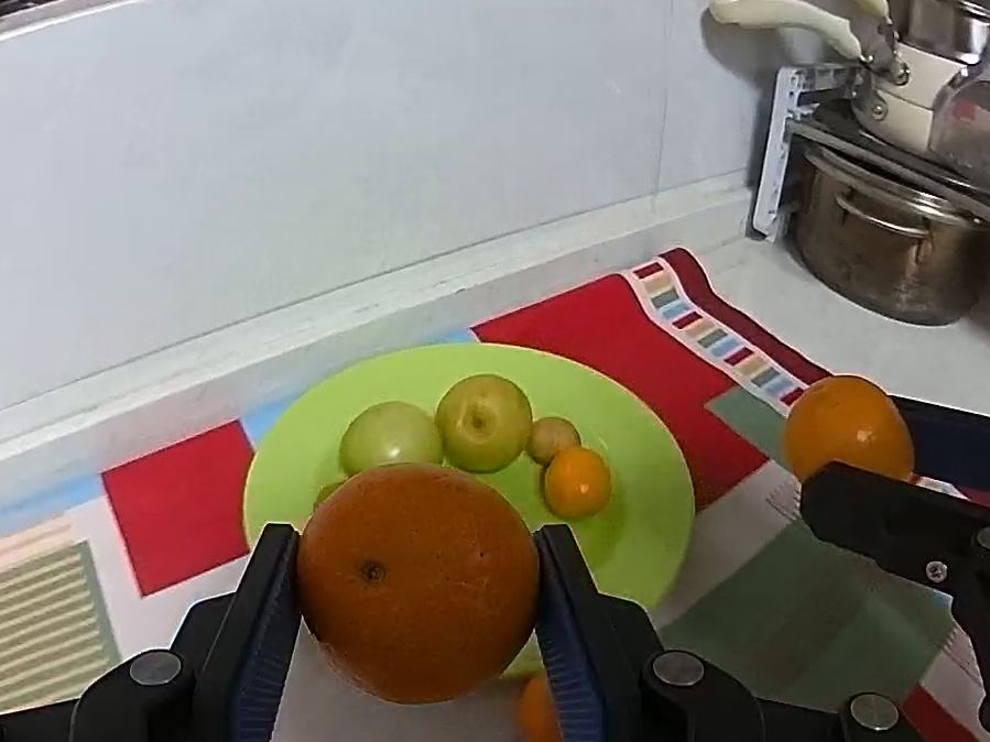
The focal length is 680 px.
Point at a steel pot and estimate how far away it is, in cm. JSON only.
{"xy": [896, 250], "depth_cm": 42.4}
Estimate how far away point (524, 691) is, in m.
0.227
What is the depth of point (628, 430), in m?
0.349
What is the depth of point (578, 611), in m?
0.090
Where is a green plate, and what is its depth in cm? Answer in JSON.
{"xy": [633, 543], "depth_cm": 29.3}
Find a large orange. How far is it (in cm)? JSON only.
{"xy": [420, 567], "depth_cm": 9.7}
